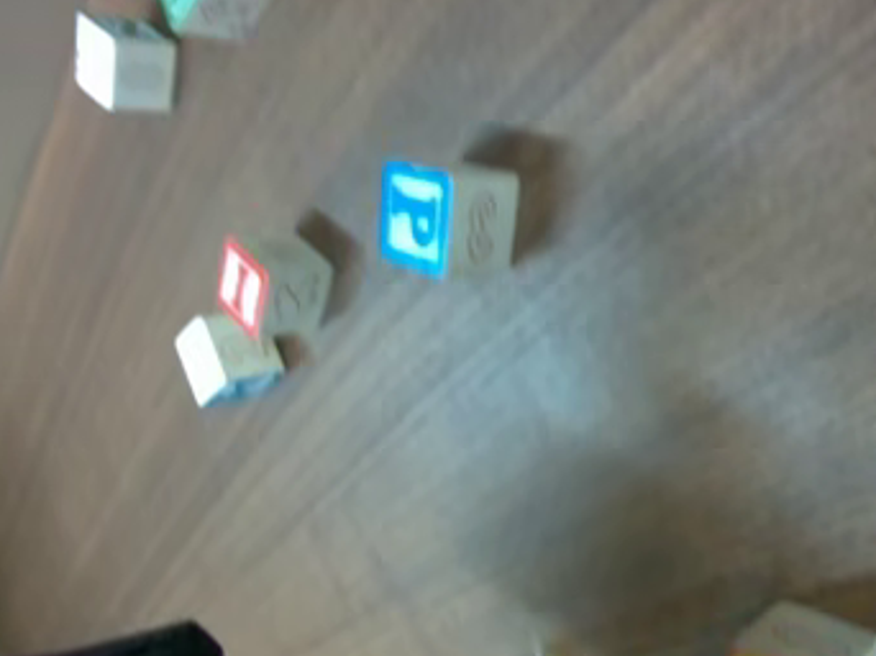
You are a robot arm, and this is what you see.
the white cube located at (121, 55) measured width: 4.3 cm
